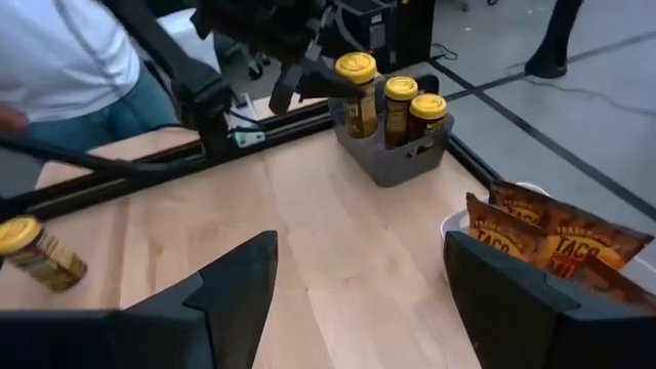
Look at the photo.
Question: Which way should the end effector shift to line up with the carried packet seen at (516, 237), left or right?
Answer: right

Question: Identify whether the grey bin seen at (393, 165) is left or right of the gripper in the image.
Answer: right

Question: How far forward of the tool tip is the grey bin, along the tool axis? (in cm)
Answer: approximately 37.1 cm

Question: How much reach is still needed along the approach axis to get level with the carried packet seen at (516, 237)? (in cm)
Answer: approximately 17.7 cm

